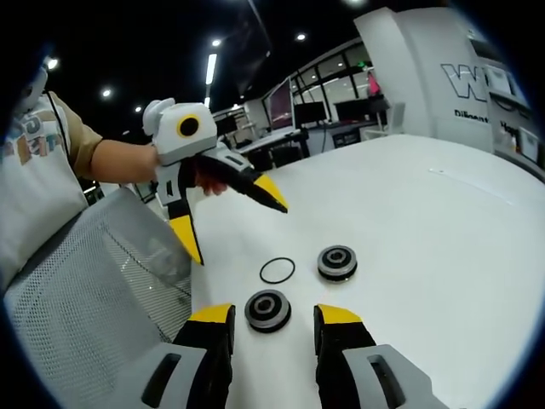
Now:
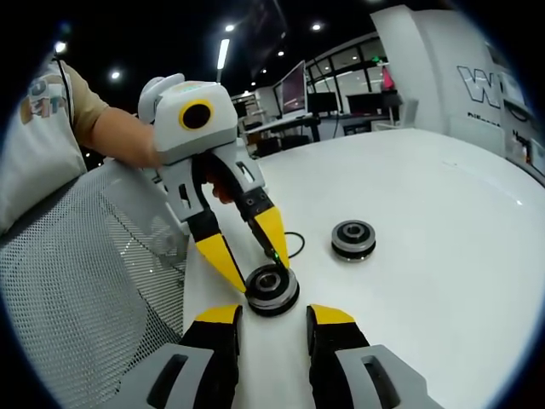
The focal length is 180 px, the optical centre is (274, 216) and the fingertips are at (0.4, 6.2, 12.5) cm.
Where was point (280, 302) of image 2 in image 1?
[275, 321]
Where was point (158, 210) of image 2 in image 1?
[155, 233]
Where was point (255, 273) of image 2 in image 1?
[253, 298]
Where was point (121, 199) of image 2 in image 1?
[121, 227]
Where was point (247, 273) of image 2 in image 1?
[246, 298]
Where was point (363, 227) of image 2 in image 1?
[345, 253]
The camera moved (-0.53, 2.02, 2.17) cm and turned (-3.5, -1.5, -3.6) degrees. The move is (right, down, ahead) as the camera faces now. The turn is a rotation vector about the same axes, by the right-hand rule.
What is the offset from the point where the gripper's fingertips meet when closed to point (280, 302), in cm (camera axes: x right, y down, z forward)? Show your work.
In image 1: (275, 321)
Lens distortion: too large to triangulate
Depth ≈ 11.5 cm
Right of the camera ≈ 0.4 cm
Down from the camera ≈ 5.9 cm
Offset = (right, down, depth) - fingertips = (0.4, 5.9, 11.5) - (0.4, 6.2, 12.5) = (0.0, -0.3, -1.0) cm
If I closed now, would that point be between the fingertips? yes
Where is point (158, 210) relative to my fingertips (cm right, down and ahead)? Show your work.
In image 1: (155, 233)
Lens distortion: too large to triangulate
Depth ≈ 25.6 cm
Right of the camera ≈ -19.3 cm
Down from the camera ≈ -1.0 cm
Offset = (right, down, depth) - fingertips = (-19.3, -1.0, 25.6) - (0.4, 6.2, 12.5) = (-19.7, -7.2, 13.1) cm
If I closed now, would that point be between the fingertips? no
